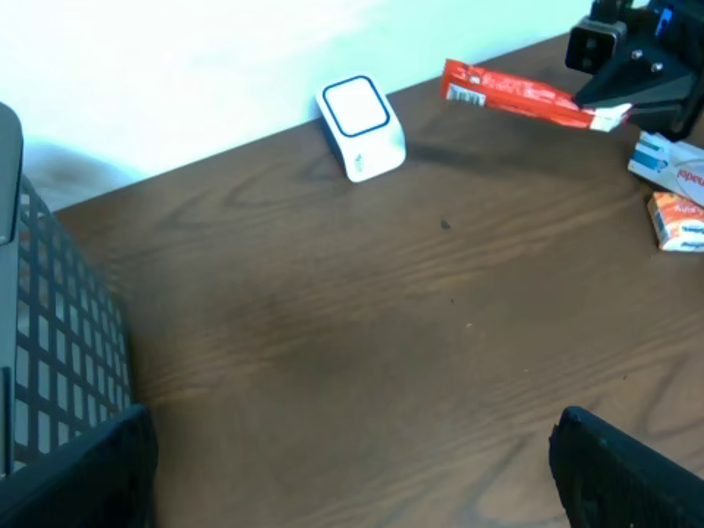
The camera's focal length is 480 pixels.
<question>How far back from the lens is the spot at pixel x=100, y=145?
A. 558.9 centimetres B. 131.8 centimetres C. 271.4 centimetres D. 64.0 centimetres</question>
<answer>D. 64.0 centimetres</answer>
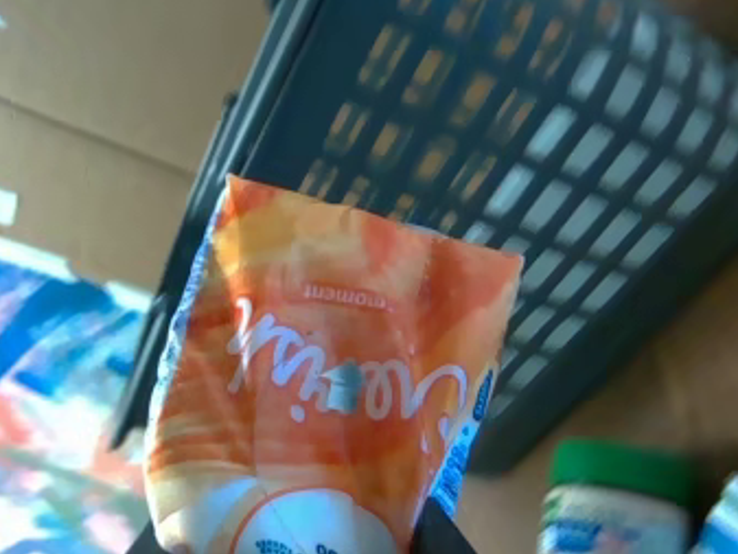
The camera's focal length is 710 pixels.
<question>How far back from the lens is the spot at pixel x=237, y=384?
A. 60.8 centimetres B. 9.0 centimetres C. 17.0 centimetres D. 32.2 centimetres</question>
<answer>B. 9.0 centimetres</answer>
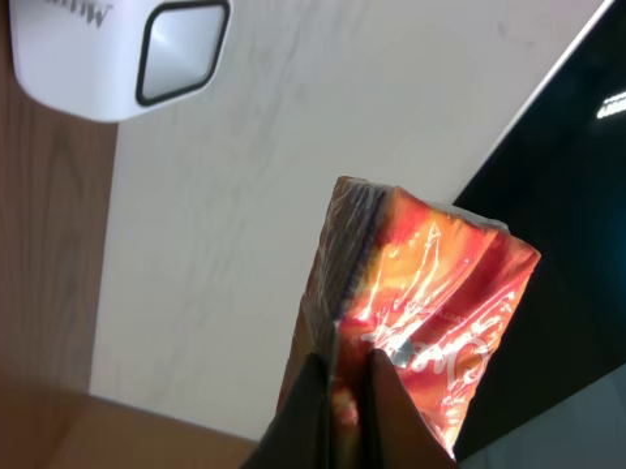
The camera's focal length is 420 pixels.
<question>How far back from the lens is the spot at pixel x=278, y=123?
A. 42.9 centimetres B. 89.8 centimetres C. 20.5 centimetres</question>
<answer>A. 42.9 centimetres</answer>
